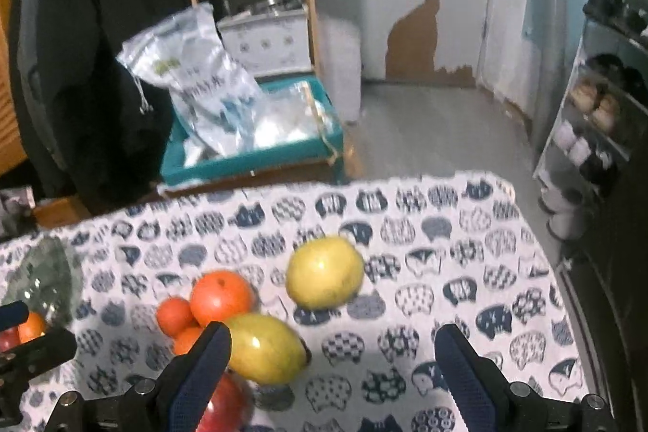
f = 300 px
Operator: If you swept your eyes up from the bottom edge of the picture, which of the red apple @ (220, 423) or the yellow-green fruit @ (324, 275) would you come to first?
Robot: The red apple
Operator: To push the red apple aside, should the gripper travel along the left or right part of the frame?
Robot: Left
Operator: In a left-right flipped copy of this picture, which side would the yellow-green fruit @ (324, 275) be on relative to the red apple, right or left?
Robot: Left
